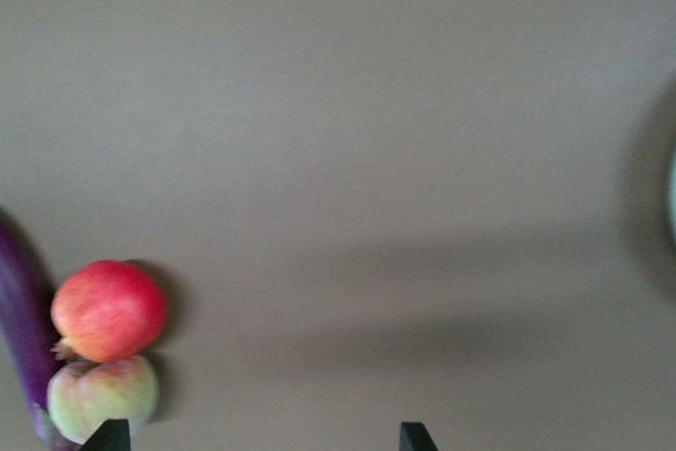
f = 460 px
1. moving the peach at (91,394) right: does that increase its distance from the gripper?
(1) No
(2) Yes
1
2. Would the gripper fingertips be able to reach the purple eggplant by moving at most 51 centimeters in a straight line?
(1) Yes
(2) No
1
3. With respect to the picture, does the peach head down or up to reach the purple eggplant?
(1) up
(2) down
1
